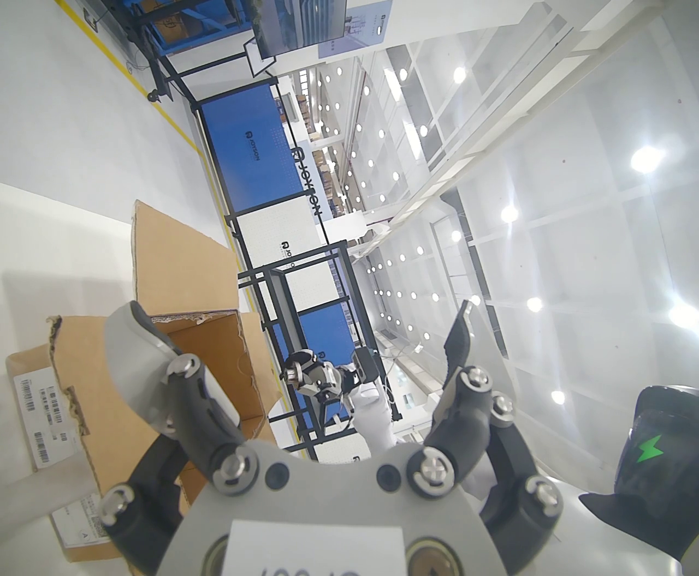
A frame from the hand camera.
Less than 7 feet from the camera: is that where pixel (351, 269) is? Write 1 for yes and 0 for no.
1
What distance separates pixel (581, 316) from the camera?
12.4 feet
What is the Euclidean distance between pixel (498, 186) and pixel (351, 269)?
15.3 feet
